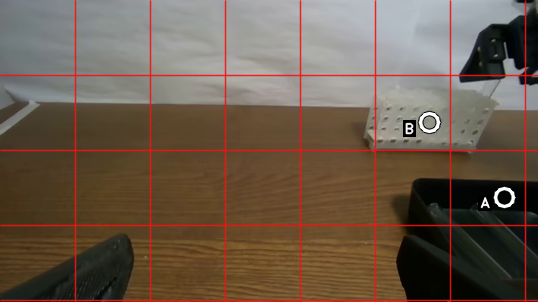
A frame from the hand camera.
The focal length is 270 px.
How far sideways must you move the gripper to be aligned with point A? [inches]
11.2in to the right.
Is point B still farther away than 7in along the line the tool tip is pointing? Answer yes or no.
Yes.
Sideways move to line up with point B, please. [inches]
9.7in to the right, more or less.
